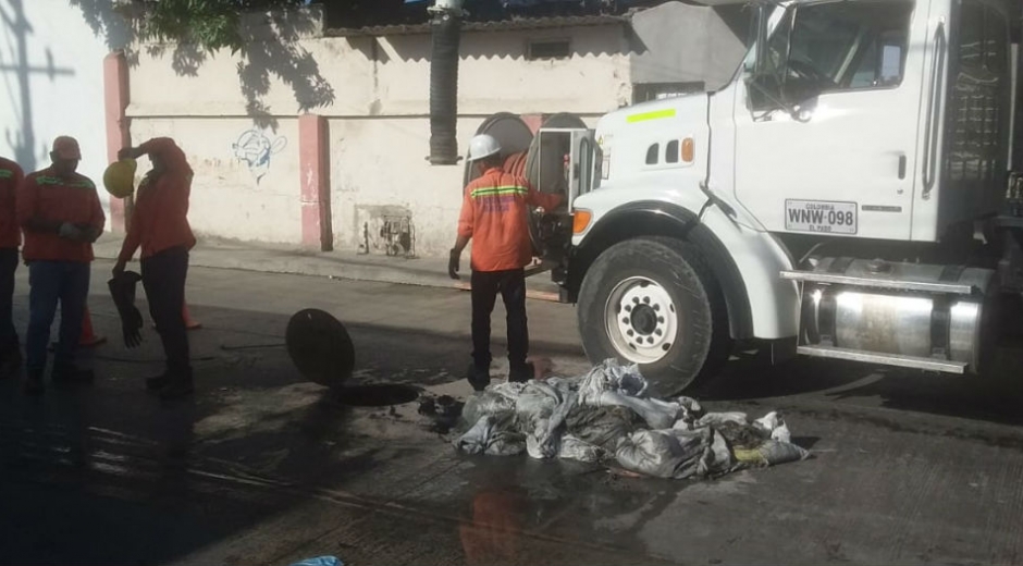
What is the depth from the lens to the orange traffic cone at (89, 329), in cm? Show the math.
Edges: (85, 306), (105, 341)
Real size across the view ~ 32.7 cm
Size in the image = sqrt((105 - 85)**2 + (341 - 306)**2) = 40 px
Focal length ~ 1120 px
Distance = focal length * real size / size in the image = 1120 * 32.7 / 40 = 915.6 cm
